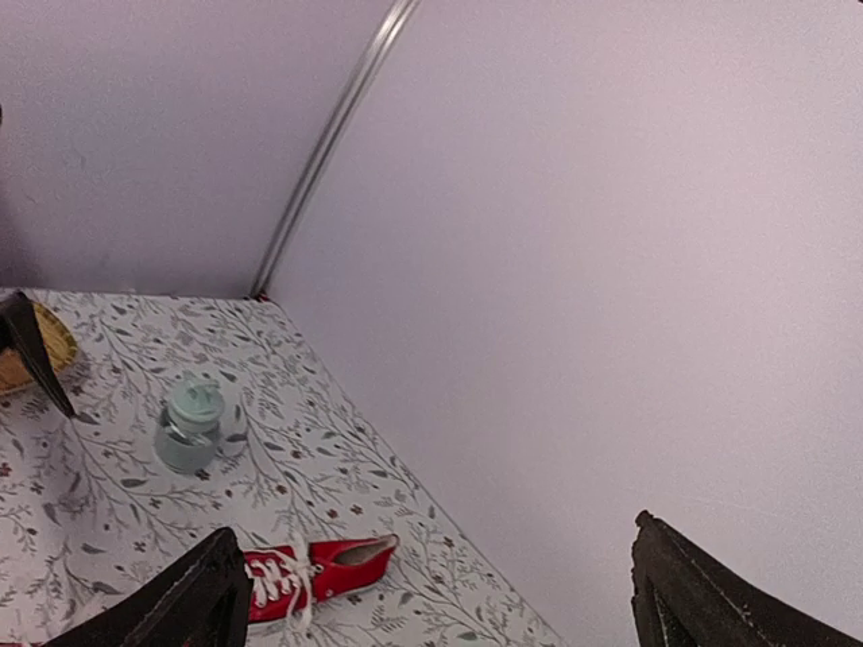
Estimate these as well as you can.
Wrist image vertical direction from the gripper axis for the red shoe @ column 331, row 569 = Down.
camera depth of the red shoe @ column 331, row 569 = 42.4 cm.
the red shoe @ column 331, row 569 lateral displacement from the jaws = Left: 10.7 cm.
